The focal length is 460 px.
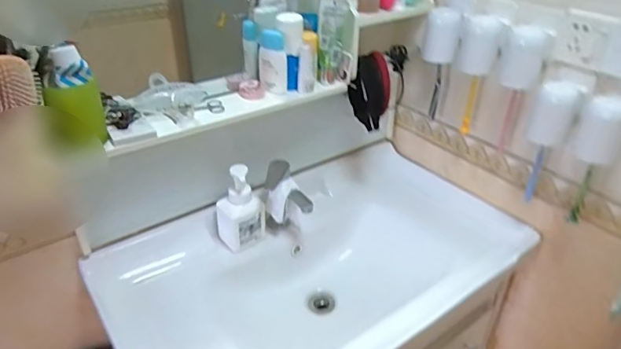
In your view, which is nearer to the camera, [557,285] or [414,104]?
[557,285]

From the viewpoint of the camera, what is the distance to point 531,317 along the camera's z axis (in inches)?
41.16

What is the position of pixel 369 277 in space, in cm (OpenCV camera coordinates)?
(13.3, 23.1, 102.8)

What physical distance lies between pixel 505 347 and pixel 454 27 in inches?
31.00

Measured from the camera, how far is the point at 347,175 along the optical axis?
1.161m

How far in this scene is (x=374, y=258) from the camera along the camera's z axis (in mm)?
1052

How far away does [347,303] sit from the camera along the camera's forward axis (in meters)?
1.005

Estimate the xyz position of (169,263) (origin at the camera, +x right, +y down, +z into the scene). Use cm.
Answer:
(-27.5, 17.4, 89.5)

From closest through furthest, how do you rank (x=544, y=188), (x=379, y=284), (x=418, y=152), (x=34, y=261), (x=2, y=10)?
1. (x=2, y=10)
2. (x=34, y=261)
3. (x=544, y=188)
4. (x=379, y=284)
5. (x=418, y=152)

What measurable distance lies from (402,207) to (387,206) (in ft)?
0.116

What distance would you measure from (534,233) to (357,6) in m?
0.596

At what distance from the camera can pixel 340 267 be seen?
102.8 centimetres

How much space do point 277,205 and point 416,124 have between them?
17.87 inches

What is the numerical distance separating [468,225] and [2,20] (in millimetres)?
977

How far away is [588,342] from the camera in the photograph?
0.958 meters

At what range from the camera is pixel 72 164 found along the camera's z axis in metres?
0.767

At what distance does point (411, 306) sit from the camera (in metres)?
0.837

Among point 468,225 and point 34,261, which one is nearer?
point 34,261

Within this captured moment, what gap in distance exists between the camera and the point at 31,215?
76.0cm

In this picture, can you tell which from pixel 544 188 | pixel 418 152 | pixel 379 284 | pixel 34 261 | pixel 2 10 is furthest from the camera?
pixel 418 152

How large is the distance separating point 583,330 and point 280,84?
0.803 m

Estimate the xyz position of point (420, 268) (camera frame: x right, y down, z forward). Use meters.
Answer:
(0.251, 0.214, 1.045)

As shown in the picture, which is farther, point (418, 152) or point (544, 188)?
point (418, 152)
